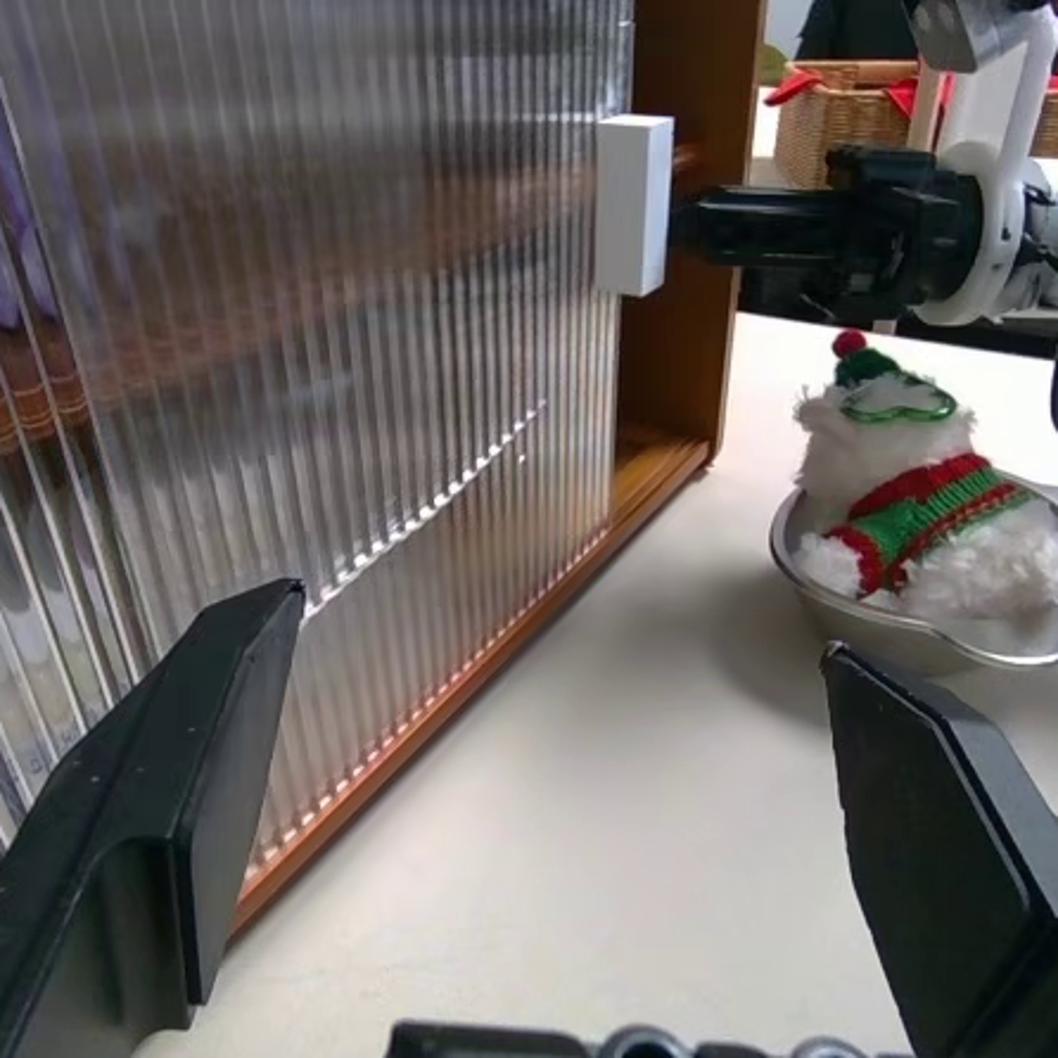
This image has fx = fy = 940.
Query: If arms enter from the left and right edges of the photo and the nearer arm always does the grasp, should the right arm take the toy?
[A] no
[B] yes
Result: [B] yes
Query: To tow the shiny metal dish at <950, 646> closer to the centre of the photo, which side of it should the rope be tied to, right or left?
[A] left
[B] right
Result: [A] left
